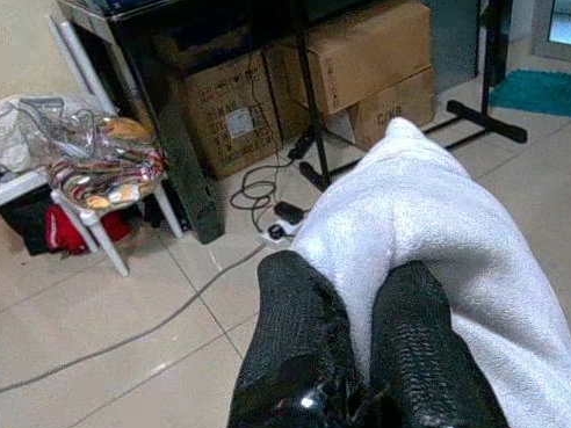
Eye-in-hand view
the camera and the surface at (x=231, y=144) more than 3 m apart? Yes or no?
no
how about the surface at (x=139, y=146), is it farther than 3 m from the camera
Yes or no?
no
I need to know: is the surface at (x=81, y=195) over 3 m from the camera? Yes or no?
no
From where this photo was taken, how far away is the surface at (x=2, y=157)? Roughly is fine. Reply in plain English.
Around 1.5 m.
